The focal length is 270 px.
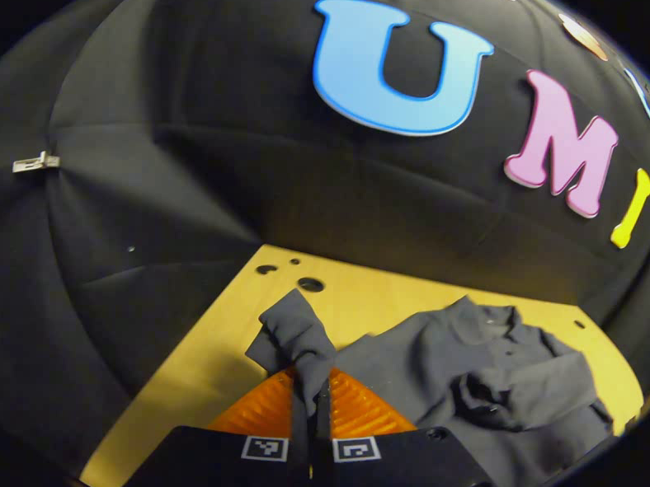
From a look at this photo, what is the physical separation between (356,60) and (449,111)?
0.192 m

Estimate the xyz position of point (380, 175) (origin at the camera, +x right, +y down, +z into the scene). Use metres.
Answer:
(0.106, -0.145, 0.476)

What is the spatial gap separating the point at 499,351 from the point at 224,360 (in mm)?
467

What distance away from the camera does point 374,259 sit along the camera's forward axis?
0.622 meters

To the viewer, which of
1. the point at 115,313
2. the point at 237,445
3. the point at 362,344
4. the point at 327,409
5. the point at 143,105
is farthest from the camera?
the point at 115,313

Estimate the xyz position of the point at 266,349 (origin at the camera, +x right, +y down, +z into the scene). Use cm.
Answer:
(-4.0, 8.2, 16.2)

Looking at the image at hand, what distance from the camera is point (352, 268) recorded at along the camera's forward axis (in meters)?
0.619

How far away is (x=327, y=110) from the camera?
1.334 ft

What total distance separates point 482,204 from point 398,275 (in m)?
0.277

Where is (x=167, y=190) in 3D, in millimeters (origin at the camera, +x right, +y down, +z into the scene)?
(-337, -132, 487)

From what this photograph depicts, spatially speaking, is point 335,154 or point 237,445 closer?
point 237,445

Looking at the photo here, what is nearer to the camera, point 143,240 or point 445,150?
point 445,150

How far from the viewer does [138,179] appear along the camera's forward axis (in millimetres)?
439

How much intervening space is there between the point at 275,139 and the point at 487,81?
436 millimetres

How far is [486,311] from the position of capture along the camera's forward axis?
492mm

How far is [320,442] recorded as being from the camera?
0.215ft

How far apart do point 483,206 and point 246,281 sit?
510 millimetres

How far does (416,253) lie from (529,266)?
34.6 cm

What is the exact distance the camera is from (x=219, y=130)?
43.3 cm

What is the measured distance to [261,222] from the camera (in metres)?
0.592

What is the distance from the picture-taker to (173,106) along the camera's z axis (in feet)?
1.303

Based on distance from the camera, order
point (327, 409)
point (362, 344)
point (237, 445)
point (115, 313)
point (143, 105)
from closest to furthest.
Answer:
1. point (237, 445)
2. point (327, 409)
3. point (362, 344)
4. point (143, 105)
5. point (115, 313)
